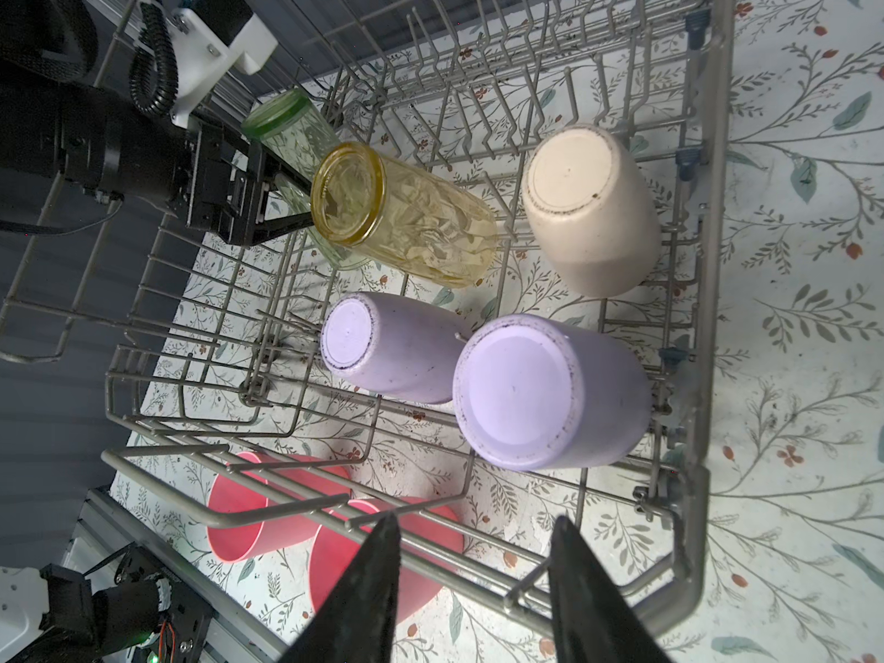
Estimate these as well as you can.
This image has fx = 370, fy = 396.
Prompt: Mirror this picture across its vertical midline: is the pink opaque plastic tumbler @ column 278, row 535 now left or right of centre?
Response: Right.

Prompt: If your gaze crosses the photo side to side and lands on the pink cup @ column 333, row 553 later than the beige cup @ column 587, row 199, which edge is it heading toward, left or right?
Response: Left.

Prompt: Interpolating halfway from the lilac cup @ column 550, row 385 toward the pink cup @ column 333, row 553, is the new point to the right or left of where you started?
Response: Left.

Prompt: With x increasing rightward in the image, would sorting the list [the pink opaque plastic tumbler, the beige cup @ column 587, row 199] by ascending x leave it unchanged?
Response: Yes.

